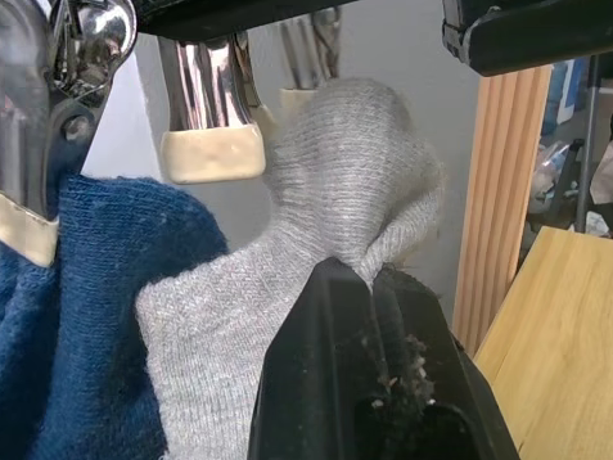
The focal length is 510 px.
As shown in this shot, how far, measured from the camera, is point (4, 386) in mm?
98

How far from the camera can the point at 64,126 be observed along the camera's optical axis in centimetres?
8.8

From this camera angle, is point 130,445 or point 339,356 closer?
point 339,356

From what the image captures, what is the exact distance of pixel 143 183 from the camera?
0.331 ft

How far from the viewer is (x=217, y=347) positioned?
10.0cm

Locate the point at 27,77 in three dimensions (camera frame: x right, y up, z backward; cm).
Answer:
(-4.4, 2.4, -8.1)

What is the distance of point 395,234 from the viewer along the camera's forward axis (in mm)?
102

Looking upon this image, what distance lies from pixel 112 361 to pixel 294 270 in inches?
1.61

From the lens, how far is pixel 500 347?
1.143ft

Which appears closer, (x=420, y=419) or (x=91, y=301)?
(x=420, y=419)

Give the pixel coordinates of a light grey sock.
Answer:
(327,202)

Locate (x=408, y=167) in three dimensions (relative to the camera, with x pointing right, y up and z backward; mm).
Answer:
(20, 12, -102)

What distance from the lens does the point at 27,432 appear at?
0.338 ft

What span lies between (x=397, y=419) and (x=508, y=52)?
0.058 m

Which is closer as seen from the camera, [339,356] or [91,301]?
[339,356]

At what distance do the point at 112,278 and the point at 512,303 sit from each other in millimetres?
355

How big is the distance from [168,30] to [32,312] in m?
0.059

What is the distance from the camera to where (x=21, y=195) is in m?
0.092
